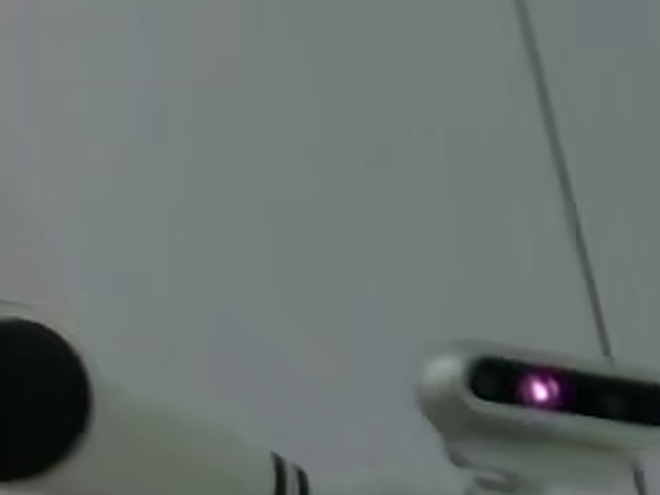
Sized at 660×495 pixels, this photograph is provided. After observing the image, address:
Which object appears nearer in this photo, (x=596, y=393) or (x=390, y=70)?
(x=596, y=393)

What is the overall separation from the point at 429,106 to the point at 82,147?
0.644 feet

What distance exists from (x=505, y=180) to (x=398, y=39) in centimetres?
10.0

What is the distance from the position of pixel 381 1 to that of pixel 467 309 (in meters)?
0.181

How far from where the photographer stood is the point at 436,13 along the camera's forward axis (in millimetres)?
814

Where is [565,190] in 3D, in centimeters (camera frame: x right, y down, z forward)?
(13.4, -3.3, 82.1)

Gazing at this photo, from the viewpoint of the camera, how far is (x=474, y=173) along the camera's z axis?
819mm

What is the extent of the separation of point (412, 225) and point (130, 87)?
177 mm

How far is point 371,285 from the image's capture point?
2.689 ft

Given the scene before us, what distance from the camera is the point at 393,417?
822 mm

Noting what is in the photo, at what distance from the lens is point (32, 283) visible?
81.6cm

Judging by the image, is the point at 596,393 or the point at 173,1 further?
the point at 173,1

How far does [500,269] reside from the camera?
2.692ft

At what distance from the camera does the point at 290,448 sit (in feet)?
2.690

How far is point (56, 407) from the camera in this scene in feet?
1.775

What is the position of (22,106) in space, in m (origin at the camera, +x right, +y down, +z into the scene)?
(-0.171, -0.079, 0.814)

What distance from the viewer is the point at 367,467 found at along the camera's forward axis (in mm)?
819

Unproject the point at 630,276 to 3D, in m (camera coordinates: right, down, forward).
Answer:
(0.172, 0.016, 0.824)

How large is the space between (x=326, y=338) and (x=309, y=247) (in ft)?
0.172

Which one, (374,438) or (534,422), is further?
(374,438)

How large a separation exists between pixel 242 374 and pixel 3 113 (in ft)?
0.649
